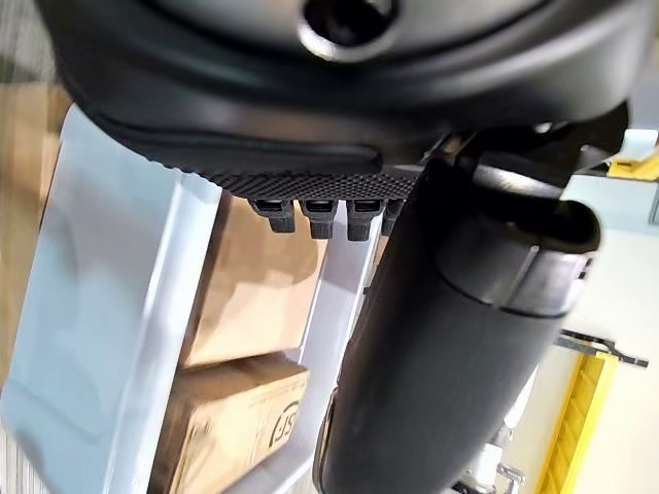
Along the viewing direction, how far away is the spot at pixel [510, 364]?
64 mm.
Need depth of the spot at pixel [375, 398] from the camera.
74 mm.
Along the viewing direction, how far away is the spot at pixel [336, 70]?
48 mm.
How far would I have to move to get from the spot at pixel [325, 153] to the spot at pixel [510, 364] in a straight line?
57 mm.
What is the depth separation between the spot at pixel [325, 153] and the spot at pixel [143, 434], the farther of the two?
166 mm.
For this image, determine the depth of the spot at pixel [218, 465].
367 mm.
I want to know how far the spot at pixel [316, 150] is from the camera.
61 mm.
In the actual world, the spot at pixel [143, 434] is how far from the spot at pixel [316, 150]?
265 mm.
